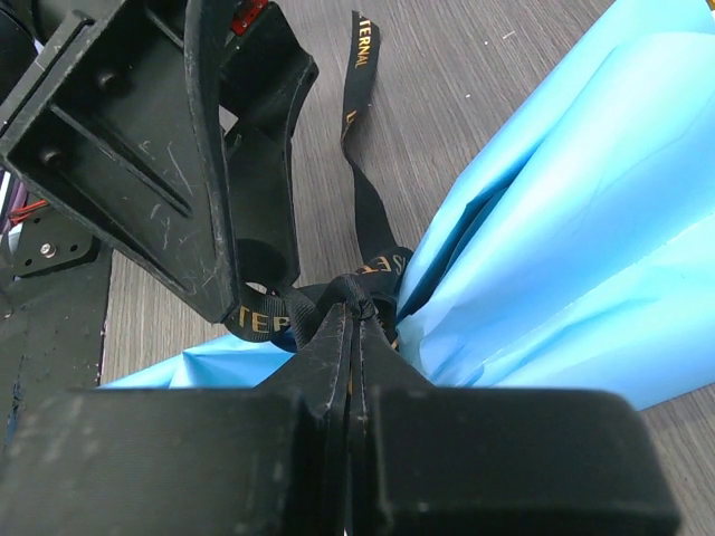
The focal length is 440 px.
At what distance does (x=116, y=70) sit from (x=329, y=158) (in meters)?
0.198

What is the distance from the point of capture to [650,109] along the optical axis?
16.0 centimetres

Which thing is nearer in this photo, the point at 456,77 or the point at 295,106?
the point at 295,106

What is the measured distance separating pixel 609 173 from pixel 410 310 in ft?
0.314

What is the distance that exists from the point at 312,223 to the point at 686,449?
23.5 cm

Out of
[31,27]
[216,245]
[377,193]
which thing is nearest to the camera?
[216,245]

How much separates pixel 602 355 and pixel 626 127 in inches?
3.49

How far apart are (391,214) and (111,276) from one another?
0.694 feet

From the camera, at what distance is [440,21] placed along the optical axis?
0.361m

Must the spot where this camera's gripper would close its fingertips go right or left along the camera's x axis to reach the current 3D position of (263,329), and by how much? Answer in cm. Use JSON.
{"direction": "left", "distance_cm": 3.6}

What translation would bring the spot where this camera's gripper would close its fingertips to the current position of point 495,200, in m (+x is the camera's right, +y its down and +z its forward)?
(0.063, -0.047, 0.042)

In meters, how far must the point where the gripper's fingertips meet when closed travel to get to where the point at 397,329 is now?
0.045

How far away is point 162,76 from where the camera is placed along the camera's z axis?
134mm

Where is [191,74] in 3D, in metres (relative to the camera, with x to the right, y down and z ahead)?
(-0.048, -0.056, 0.125)

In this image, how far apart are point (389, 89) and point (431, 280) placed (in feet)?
0.674

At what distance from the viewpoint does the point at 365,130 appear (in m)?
0.326

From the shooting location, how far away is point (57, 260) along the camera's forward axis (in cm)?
33.1

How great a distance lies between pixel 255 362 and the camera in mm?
207

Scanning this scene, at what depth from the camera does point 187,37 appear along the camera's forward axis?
0.122 metres

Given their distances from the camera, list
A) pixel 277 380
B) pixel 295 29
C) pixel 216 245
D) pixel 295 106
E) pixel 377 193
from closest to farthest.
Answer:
pixel 277 380 → pixel 216 245 → pixel 295 106 → pixel 377 193 → pixel 295 29

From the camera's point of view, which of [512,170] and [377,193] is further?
[377,193]

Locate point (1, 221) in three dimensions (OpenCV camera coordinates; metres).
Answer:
(-0.310, -0.040, 0.376)

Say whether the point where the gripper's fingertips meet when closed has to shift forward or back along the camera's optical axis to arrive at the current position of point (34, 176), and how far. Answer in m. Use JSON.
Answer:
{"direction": "back", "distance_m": 0.019}

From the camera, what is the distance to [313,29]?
1.304ft

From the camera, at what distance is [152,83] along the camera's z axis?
0.442ft

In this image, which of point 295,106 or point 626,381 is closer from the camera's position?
point 626,381

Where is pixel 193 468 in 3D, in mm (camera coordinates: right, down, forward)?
(-12, 14, 31)
